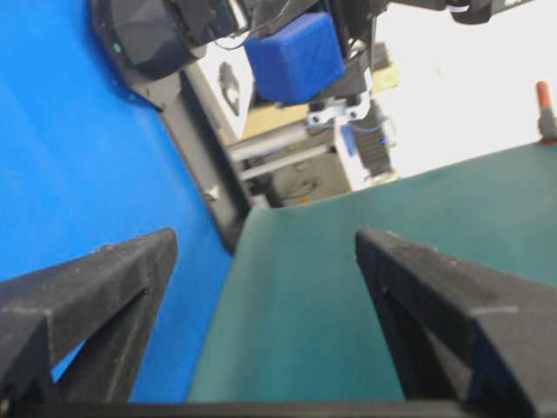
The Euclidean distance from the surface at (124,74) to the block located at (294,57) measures 43.7 centimetres.
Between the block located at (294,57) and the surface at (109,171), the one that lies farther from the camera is the surface at (109,171).
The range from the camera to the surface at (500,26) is 271.4 centimetres.
